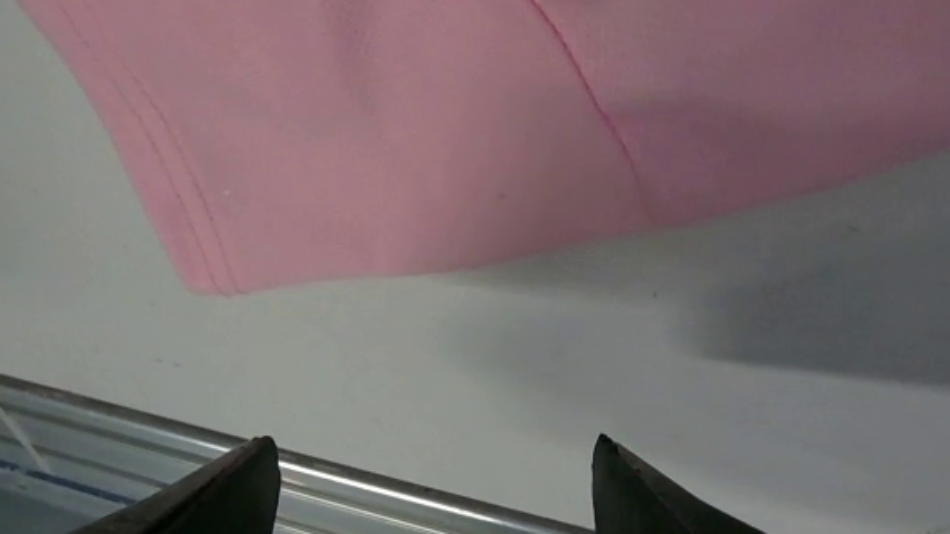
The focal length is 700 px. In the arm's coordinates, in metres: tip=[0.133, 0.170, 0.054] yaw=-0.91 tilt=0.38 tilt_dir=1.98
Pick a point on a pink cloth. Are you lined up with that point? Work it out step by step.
Pink cloth: pixel (325, 111)
Where the gripper would land: (500, 326)
Offset right in the picture ≈ -0.041 m
Offset up in the picture ≈ 0.051 m
Picture right, in the arm's axes = (cos(yaw), sin(yaw)) = (cos(-0.91), sin(-0.91)) = (0.614, -0.790)
Picture up, in the arm's axes = (-sin(yaw), cos(yaw)) = (0.790, 0.614)
Move = offset right × picture right + offset up × picture up = -0.041 × (0.614, -0.790) + 0.051 × (0.790, 0.614) = (0.015, 0.064) m
Target = tip + move = (0.133, 0.170) + (0.015, 0.064) = (0.148, 0.234) m
Length of the move = √(0.015² + 0.064²) = 0.066 m
Lined up (within 0.02 m)? 0.066 ≥ 0.02, so no
